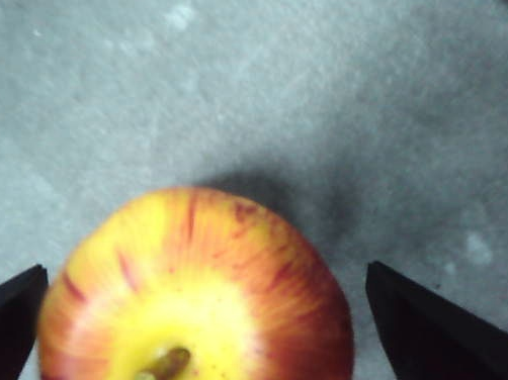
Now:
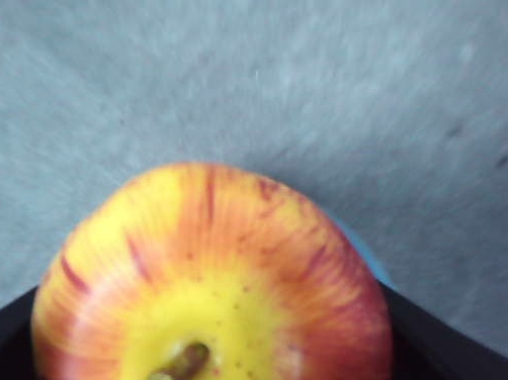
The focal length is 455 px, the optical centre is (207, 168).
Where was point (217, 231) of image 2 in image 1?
moved
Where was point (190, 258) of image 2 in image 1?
moved
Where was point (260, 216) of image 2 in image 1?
moved
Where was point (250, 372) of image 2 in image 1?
moved
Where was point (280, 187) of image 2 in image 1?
moved
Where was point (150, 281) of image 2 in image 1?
moved
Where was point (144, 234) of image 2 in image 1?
moved
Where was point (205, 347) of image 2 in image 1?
moved
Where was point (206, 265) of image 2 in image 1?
moved
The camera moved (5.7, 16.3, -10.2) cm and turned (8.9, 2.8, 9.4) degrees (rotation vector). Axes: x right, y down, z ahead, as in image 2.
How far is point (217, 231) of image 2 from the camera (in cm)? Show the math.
In image 1: it moved, so can't triangulate
Depth ≈ 7.5 cm
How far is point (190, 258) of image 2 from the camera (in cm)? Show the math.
In image 1: it moved, so can't triangulate
Depth ≈ 7.5 cm
